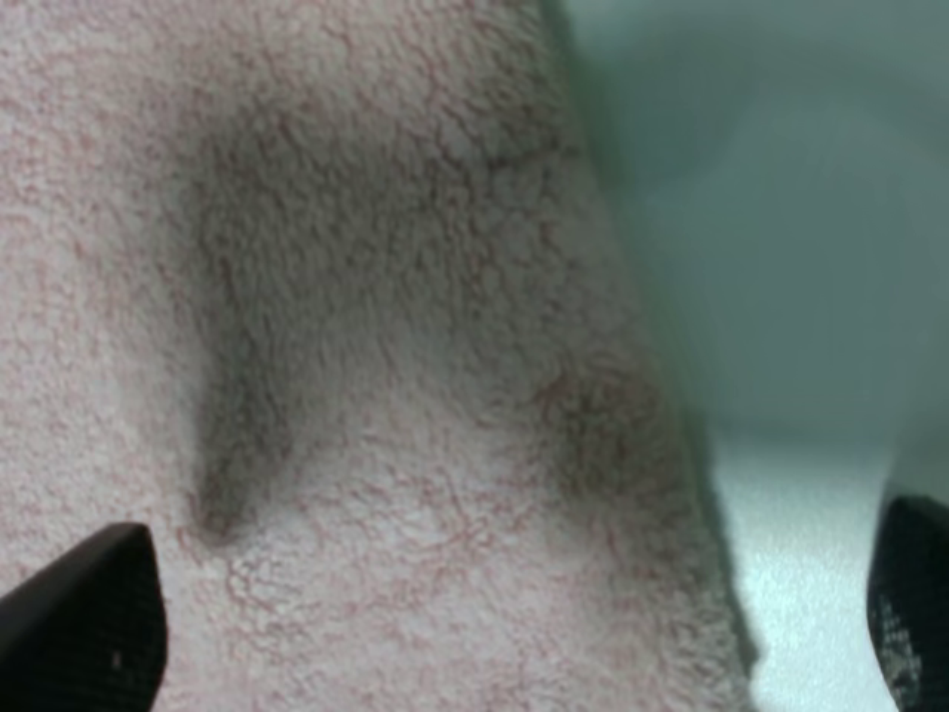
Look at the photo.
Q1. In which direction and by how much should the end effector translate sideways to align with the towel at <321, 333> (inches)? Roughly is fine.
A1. Left by 1 in.

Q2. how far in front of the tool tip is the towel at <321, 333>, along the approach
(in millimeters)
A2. 12 mm.

